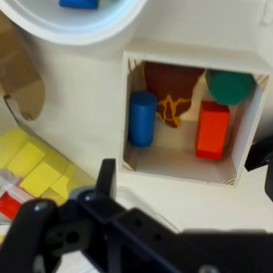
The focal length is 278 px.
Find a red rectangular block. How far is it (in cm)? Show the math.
Position in the image: (212, 129)
Opposite edges: (197, 128), (227, 132)
Size in the image = sqrt((227 - 197)^2 + (132 - 128)^2) = 30 px
Actual size ≈ 3.2 cm
Depth = focal length * actual size / size in the image = 278 * 3.2 / 30 = 29.7 cm
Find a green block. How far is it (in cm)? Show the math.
Position in the image: (230, 87)
Opposite edges: (207, 86), (251, 90)
Size in the image = sqrt((251 - 207)^2 + (90 - 86)^2) = 44 px
Actual size ≈ 4.3 cm
Depth = focal length * actual size / size in the image = 278 * 4.3 / 44 = 27.2 cm
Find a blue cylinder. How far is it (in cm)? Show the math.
Position in the image: (141, 119)
Opposite edges: (141, 147), (143, 90)
Size in the image = sqrt((143 - 141)^2 + (147 - 90)^2) = 57 px
Actual size ≈ 6.4 cm
Depth = focal length * actual size / size in the image = 278 * 6.4 / 57 = 31.2 cm
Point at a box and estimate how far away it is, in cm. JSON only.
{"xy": [175, 175], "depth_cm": 30.1}
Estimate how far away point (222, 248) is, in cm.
8.8
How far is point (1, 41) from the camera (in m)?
0.26
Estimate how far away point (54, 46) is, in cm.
30.3
